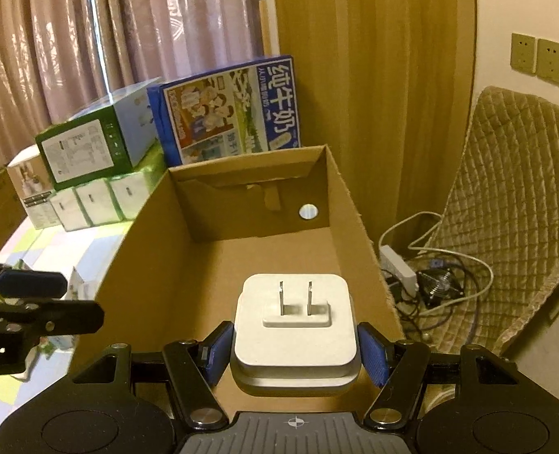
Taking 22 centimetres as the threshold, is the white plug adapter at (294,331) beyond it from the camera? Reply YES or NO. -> NO
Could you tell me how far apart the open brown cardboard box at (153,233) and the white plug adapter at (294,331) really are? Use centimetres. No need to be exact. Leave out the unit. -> 26
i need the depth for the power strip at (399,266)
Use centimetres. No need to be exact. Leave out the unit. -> 69
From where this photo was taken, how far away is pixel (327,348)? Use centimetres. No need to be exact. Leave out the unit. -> 11
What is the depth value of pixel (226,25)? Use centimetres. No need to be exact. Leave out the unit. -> 121
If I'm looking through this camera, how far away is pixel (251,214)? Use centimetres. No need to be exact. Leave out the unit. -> 43
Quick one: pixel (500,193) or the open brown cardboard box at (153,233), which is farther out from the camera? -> pixel (500,193)
